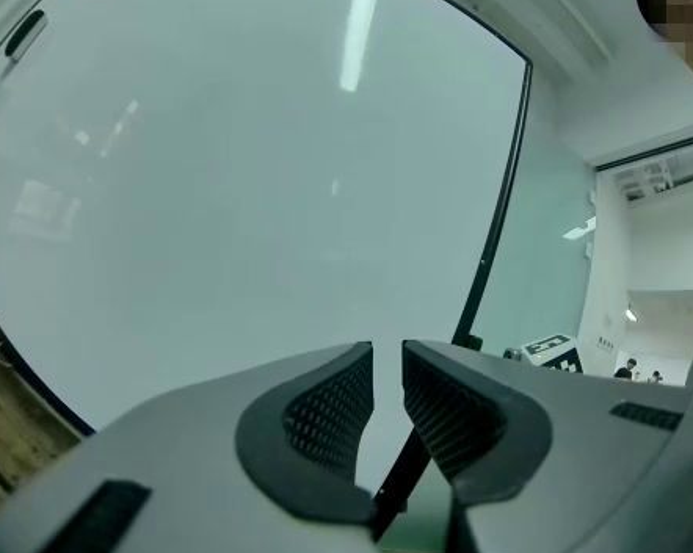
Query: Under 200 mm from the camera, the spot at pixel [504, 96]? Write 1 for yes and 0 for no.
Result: 0
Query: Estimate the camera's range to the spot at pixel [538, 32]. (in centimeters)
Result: 79.6 cm
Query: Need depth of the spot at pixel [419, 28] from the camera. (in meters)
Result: 0.254 m
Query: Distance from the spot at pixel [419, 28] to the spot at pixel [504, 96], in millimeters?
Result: 193 mm
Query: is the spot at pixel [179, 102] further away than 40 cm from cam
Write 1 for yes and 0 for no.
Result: 0
